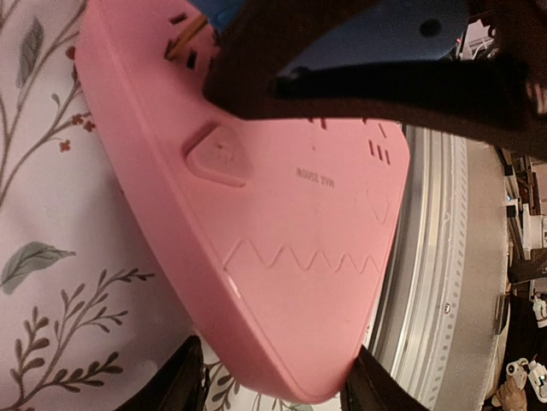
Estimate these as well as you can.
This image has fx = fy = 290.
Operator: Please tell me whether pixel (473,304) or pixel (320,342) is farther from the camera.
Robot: Pixel (473,304).
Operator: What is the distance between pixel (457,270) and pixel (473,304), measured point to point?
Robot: Around 109 mm.
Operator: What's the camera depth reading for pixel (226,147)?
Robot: Around 64 mm.
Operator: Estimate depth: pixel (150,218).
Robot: Around 65 mm.
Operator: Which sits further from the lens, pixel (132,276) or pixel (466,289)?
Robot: Pixel (466,289).
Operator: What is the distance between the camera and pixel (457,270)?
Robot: Around 255 mm.
